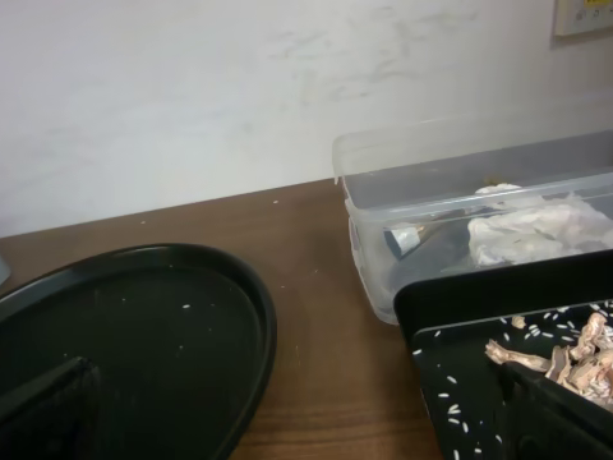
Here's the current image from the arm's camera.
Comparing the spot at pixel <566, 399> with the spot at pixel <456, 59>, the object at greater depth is the spot at pixel <456, 59>.
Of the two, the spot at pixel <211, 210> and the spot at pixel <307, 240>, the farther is the spot at pixel <211, 210>.
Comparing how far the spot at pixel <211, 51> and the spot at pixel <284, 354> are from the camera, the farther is the spot at pixel <211, 51>.
